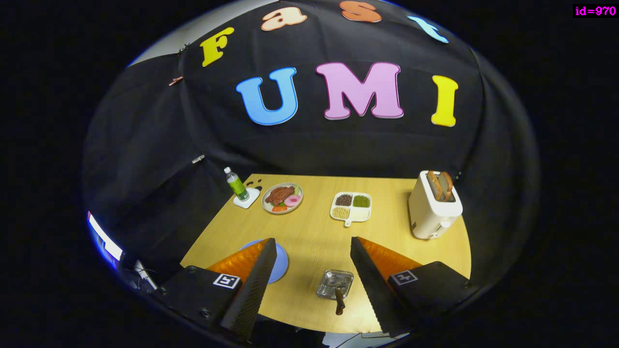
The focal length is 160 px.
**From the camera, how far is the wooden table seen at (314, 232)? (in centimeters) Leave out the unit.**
54.6

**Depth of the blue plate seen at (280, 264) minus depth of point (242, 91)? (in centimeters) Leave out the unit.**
-18.2

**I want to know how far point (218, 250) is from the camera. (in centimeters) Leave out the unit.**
50.1

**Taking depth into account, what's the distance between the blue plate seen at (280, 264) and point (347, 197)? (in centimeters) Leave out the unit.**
40.2

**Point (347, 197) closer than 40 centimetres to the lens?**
no

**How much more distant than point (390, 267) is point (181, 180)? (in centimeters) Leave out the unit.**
69.2

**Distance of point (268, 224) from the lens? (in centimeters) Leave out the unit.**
61.4

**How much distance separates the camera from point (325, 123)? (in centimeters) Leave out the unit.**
67.7

